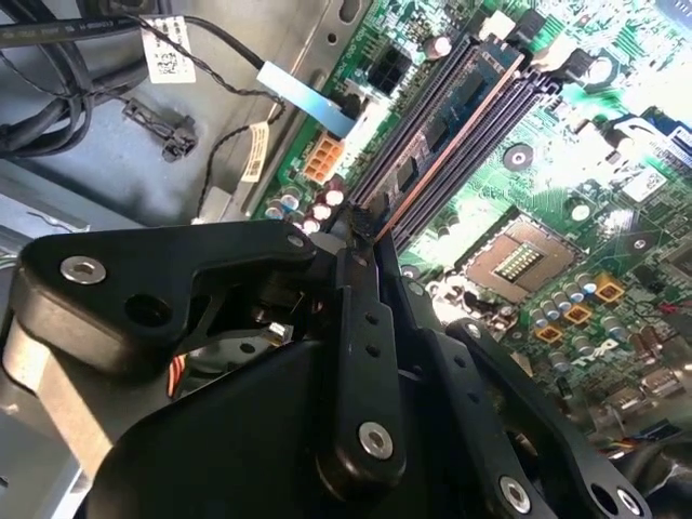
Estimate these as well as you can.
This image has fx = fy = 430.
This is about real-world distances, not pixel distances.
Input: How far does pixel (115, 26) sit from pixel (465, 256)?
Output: About 16.4 centimetres
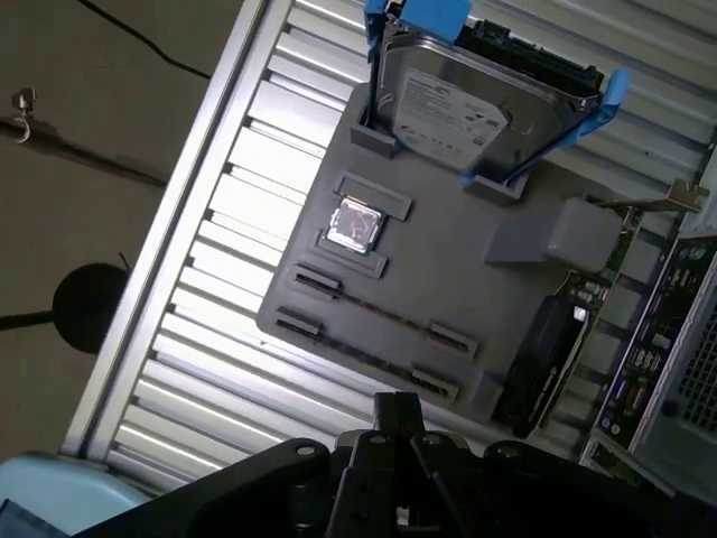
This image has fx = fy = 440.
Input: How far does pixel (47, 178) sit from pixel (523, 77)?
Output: About 132.3 centimetres
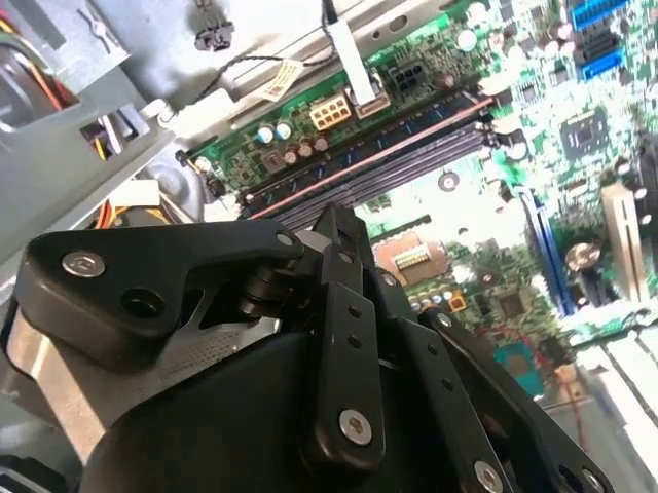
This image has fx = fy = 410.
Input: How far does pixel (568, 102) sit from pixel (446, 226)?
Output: About 8.9 centimetres
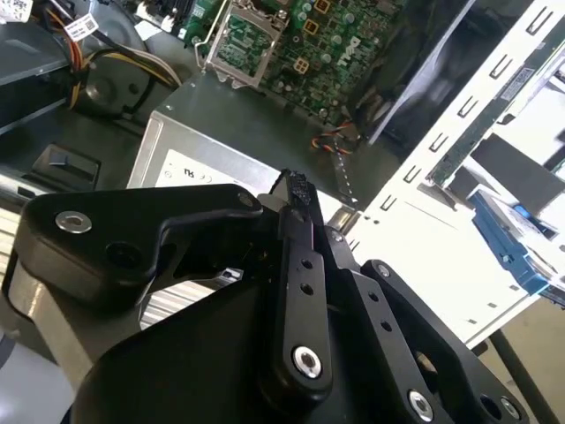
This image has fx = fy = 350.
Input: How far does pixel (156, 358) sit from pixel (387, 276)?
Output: About 7.7 centimetres
